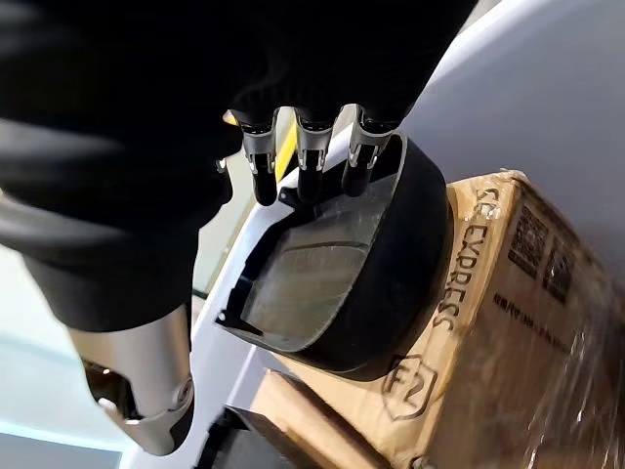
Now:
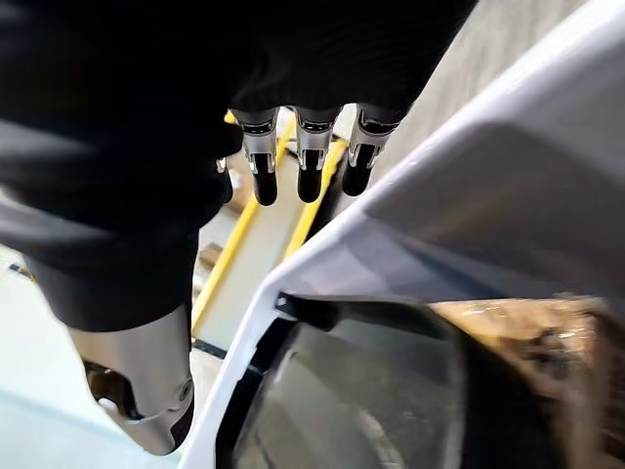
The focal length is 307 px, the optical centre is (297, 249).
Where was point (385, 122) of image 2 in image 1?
on the gripper
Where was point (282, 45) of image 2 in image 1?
on the gripper
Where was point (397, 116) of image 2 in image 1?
on the gripper
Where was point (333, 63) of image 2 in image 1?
on the gripper
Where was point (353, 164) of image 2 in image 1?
on the gripper
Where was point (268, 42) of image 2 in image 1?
on the gripper
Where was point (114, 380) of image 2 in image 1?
on the gripper
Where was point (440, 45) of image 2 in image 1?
on the gripper
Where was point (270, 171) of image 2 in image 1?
on the gripper
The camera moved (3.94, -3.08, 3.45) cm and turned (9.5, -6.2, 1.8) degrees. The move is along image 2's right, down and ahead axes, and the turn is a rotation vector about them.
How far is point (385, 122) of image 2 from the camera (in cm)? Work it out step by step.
Match in image 1: it moves with the camera, so can't triangulate
Estimated depth ≈ 11.3 cm
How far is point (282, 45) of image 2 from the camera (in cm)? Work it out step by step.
Match in image 1: it moves with the camera, so can't triangulate
Estimated depth ≈ 6.3 cm
